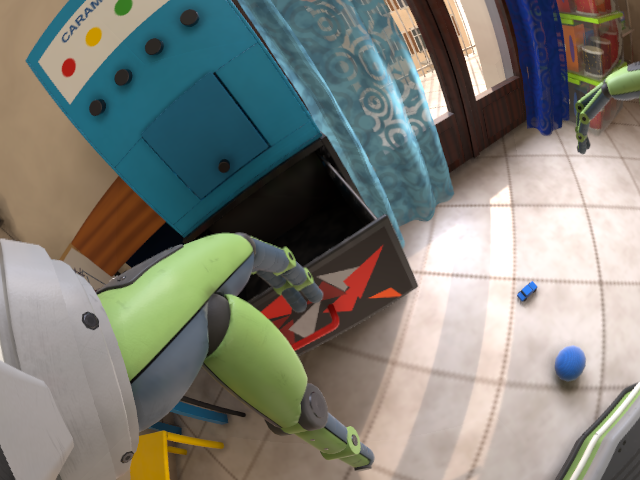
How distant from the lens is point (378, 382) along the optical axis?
0.71 meters

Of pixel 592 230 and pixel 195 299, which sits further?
pixel 592 230

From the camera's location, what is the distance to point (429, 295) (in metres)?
0.81

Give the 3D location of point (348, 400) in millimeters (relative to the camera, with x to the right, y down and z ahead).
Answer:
(90, 509, 711)

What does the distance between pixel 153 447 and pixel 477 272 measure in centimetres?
128.0

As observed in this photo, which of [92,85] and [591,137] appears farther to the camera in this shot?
[591,137]

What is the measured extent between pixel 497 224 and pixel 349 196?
71.1 cm

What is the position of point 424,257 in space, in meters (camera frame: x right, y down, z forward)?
(0.389, 0.065, 0.911)

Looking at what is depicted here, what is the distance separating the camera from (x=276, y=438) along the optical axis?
71.6 centimetres

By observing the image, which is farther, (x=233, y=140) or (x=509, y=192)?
(x=509, y=192)

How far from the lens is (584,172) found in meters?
0.67

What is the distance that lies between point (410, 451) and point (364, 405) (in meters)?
0.21

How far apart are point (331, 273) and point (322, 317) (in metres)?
0.09

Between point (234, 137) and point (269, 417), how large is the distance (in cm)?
45.2

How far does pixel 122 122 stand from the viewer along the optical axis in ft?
1.13

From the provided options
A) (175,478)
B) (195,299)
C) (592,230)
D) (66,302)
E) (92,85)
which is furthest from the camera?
(175,478)

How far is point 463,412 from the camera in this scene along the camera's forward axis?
1.704 feet

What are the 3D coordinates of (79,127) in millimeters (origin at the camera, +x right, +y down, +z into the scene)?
(-459, -215, 309)

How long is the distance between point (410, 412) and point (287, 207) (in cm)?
66.5

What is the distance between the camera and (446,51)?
0.73 m

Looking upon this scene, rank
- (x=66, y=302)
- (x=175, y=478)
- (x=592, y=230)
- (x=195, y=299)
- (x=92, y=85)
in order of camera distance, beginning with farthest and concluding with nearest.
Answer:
(x=175, y=478) → (x=592, y=230) → (x=92, y=85) → (x=195, y=299) → (x=66, y=302)

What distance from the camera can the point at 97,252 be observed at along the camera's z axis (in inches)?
23.73

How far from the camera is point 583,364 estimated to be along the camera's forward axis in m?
0.35
